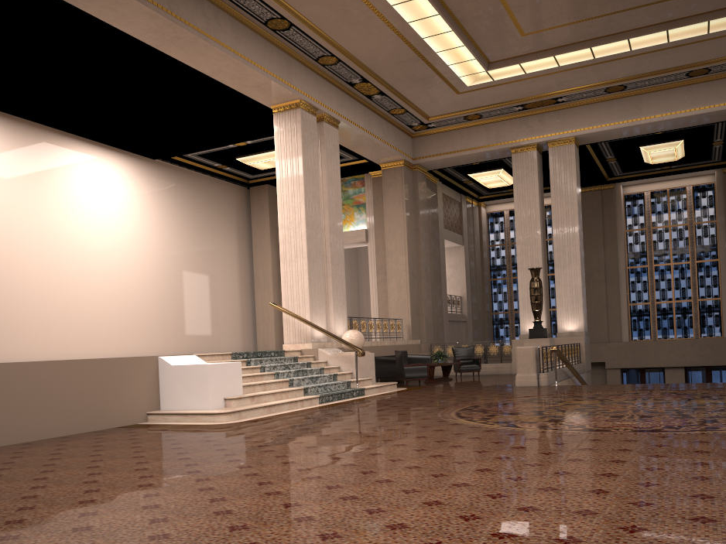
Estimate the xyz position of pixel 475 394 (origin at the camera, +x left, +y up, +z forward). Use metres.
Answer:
(-2.04, -2.22, 12.21)

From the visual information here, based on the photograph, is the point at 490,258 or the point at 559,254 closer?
the point at 559,254

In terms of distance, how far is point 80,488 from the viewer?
492 centimetres

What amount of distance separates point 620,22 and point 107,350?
1382cm

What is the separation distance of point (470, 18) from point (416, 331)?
8979 mm

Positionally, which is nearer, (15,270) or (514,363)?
(15,270)

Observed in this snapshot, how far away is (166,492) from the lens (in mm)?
4633

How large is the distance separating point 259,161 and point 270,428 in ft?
41.1

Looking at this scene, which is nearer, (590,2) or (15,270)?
(590,2)

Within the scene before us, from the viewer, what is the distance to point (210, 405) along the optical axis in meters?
9.72

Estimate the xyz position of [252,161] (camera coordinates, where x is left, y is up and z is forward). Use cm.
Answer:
(312, 310, 1970)

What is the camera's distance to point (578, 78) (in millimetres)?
17381

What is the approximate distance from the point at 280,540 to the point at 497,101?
55.6 ft

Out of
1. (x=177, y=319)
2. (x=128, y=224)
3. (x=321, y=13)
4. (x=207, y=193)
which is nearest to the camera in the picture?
(x=321, y=13)

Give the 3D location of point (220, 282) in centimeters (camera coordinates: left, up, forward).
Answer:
(438, -35, 2113)

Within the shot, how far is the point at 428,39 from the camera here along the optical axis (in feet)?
48.7

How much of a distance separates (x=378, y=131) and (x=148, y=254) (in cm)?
699

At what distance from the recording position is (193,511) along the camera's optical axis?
401cm

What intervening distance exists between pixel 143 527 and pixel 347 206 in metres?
18.6

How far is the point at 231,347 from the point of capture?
2122 centimetres

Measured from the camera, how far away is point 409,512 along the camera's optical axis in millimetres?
3746

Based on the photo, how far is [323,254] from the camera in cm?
1587

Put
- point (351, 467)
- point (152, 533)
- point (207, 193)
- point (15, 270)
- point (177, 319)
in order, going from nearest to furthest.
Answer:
point (152, 533), point (351, 467), point (15, 270), point (177, 319), point (207, 193)
